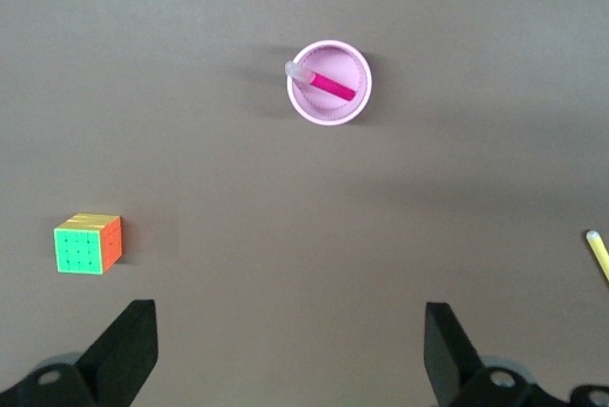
<question>Break down the path from the hand to the pink cup at (x=332, y=58) into its three gripper-frame parts. In inches, please.</question>
<answer>1.0 inches right / 5.8 inches up / 16.4 inches forward.</answer>
<question>What is the separation between the fingertips and the pink marker at (x=298, y=72)? In inches, please.</question>
<answer>13.5 inches.</answer>
